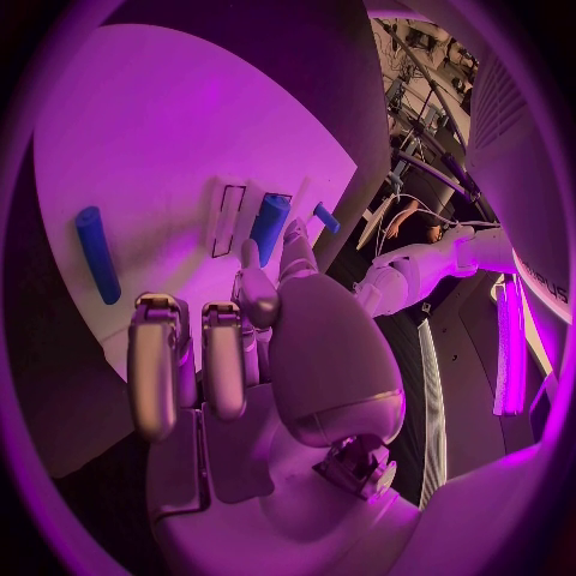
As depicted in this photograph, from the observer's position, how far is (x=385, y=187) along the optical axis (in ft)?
4.01

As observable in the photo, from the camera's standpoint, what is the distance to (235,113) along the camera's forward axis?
0.08 metres

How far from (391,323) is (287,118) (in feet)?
7.30

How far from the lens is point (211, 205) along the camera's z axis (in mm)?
112

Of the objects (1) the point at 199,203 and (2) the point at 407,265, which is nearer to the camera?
(1) the point at 199,203

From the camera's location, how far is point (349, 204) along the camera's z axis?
38.7 cm

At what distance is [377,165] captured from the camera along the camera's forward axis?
0.36 m

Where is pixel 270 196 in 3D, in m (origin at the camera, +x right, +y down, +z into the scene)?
(-0.011, -0.063, 0.131)

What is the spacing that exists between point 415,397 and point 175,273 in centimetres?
223.7

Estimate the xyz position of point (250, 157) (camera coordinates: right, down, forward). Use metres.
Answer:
(-0.027, -0.082, 0.110)

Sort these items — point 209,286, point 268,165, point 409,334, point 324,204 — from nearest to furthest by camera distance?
point 268,165
point 209,286
point 324,204
point 409,334

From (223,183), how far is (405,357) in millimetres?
2244

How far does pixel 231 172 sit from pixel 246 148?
1.9 cm

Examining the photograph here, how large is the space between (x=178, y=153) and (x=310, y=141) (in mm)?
131

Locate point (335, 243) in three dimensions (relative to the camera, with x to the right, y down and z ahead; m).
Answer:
(0.182, -0.125, 0.543)

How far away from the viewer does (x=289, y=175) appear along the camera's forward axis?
0.16 meters

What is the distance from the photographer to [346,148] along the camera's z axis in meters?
0.20

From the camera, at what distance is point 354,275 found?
1.84 meters

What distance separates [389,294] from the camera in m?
0.31

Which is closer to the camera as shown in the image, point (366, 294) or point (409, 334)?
point (366, 294)

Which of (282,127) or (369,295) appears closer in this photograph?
(282,127)

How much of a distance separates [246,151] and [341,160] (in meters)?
0.18

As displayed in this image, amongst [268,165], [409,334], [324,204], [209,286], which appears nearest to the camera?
[268,165]
